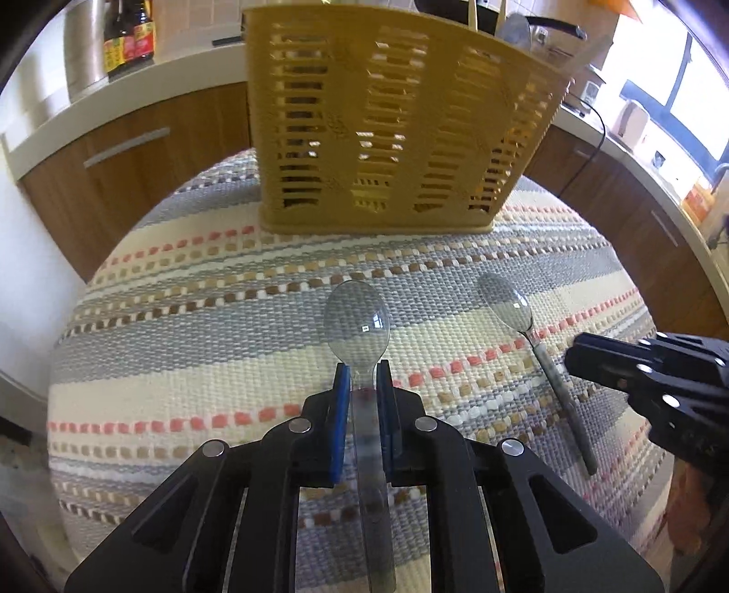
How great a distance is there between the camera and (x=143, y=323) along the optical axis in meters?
0.134

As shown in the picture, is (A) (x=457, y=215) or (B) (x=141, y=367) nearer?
(B) (x=141, y=367)

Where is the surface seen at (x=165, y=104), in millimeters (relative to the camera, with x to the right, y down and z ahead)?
(-236, -236, 206)

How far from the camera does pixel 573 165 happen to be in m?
0.528

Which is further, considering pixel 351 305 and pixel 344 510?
pixel 351 305

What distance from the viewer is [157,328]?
13.5 centimetres

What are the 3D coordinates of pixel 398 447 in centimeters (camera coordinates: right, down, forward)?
(1.0, 4.0, 7.0)

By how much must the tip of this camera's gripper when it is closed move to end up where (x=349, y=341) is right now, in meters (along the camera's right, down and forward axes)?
(-0.007, -0.014, 0.018)

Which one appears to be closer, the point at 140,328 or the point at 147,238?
the point at 140,328

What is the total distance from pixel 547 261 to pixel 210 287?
10.51 inches

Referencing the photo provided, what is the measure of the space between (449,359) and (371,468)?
7.4cm

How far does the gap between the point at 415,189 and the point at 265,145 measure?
3.74 inches

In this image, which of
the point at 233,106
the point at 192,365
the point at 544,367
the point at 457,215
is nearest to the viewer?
the point at 192,365

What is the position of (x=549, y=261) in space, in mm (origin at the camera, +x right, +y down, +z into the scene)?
(167, -38, 211)

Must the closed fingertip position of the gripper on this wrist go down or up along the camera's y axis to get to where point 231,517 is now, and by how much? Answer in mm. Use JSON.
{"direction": "down", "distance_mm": 19}

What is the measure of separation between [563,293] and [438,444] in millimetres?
202

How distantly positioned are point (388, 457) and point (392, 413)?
0.060ft

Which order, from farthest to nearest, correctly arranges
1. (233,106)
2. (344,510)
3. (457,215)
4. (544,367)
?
(233,106)
(457,215)
(544,367)
(344,510)

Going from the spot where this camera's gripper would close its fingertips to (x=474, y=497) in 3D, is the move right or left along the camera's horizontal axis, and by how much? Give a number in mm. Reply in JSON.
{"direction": "right", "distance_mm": 25}

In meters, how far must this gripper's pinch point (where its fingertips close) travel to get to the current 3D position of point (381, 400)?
0.038

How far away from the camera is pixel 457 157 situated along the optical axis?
0.145 meters

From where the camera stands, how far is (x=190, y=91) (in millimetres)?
206

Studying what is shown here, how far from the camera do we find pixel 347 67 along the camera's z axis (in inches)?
3.67

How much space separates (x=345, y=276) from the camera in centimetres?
17.1

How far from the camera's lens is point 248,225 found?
0.183 m

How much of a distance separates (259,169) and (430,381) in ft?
0.505

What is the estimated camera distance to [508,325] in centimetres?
16.9
